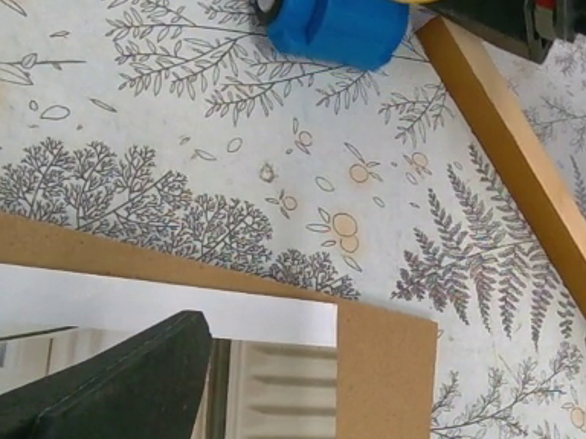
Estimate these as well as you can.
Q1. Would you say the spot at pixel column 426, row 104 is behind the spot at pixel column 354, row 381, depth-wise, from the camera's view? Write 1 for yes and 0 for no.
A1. 1

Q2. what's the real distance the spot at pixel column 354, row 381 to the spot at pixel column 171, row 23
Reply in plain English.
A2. The spot at pixel column 354, row 381 and the spot at pixel column 171, row 23 are 14.8 cm apart.

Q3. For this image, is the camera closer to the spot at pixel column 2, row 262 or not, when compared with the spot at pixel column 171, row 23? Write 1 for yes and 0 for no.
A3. 1

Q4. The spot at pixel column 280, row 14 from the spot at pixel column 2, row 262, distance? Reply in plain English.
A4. The estimated distance from the spot at pixel column 2, row 262 to the spot at pixel column 280, row 14 is 12.5 cm.

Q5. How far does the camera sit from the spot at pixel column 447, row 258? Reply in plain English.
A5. The range from the camera to the spot at pixel column 447, row 258 is 28.1 cm.

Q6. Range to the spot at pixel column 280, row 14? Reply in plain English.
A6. Seen from the camera, the spot at pixel column 280, row 14 lies at a depth of 24.6 cm.

